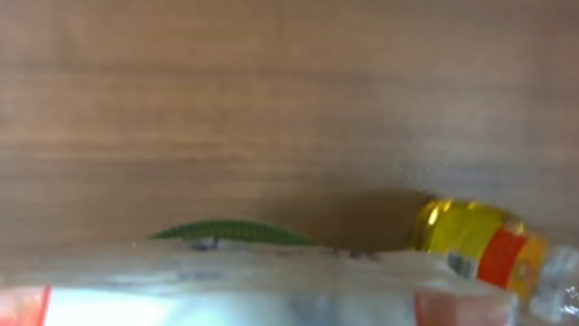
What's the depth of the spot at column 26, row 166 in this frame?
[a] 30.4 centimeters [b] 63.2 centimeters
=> [a]
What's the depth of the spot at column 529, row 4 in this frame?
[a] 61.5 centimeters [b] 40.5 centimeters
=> [b]
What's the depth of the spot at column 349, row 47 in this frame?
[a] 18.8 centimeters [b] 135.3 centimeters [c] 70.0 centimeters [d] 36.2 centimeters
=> [d]
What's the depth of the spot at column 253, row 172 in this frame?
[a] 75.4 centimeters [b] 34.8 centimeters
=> [b]
